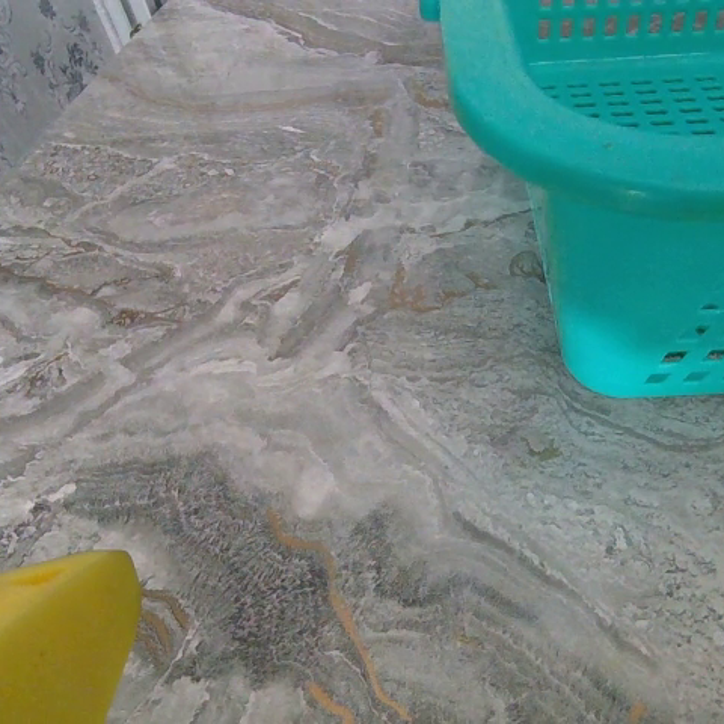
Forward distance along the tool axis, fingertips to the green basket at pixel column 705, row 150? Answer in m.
0.013 m more.
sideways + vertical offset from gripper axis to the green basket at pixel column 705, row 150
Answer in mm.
Move the gripper 35 mm right and 64 mm up.
